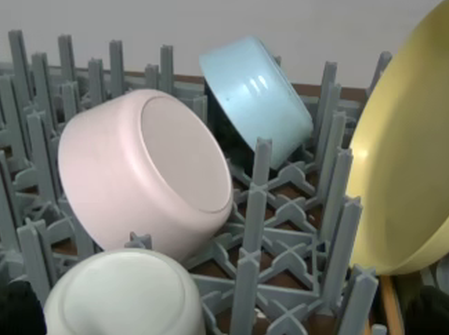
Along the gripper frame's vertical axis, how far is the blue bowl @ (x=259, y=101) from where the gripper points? Down 4.6 cm.
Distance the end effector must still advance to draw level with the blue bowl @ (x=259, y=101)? 25.1 cm.
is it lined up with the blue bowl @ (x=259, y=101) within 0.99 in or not No.
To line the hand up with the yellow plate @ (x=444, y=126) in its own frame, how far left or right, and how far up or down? Right 13.8 cm, then down 3.9 cm.
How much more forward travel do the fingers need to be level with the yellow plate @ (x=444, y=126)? 18.8 cm.
